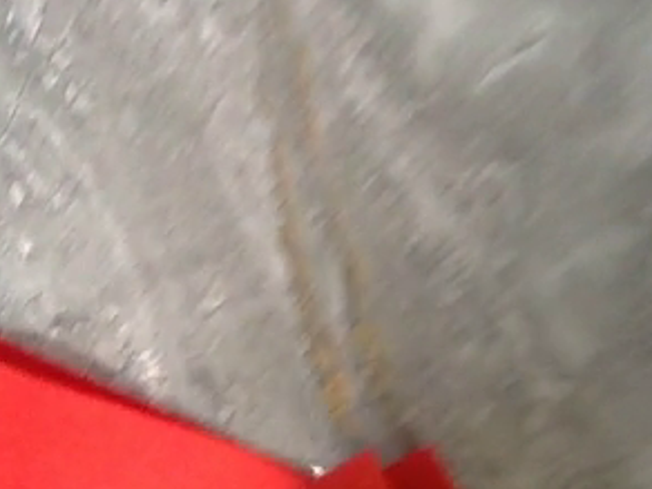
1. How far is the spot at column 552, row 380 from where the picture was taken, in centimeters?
7.7 cm, roughly.
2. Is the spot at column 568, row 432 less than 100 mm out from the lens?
yes
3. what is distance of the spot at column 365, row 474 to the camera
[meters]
Its depth is about 0.088 m.
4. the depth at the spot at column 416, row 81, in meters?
0.080 m.
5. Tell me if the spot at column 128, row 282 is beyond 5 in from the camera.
no
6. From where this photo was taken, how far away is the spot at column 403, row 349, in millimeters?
Maybe 85 mm.
